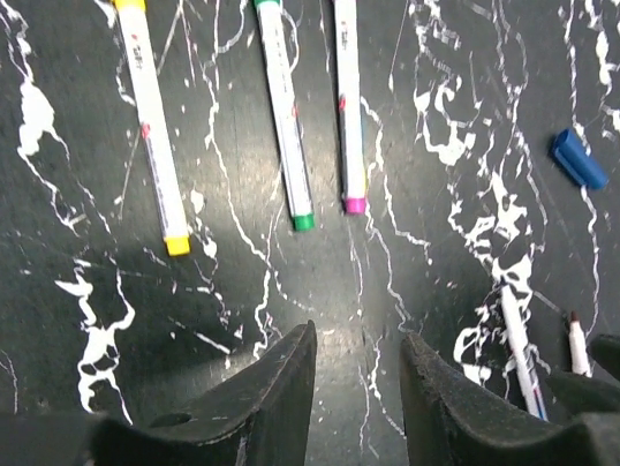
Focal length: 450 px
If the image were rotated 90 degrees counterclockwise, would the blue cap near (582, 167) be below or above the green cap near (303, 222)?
above

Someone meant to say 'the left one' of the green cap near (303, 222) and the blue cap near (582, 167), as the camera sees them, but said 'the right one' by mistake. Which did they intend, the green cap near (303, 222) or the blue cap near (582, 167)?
the green cap

